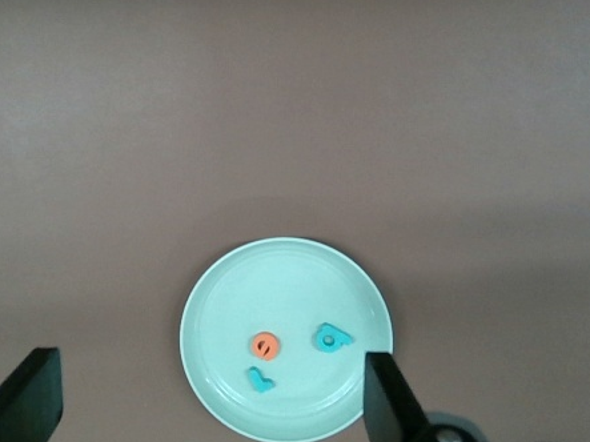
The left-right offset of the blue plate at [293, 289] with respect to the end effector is 5.5 centimetres to the right.
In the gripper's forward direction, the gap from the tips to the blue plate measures 32.3 centimetres.
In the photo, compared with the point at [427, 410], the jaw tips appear higher.
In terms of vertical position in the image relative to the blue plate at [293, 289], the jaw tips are further down.
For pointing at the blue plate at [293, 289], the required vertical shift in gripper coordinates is down.
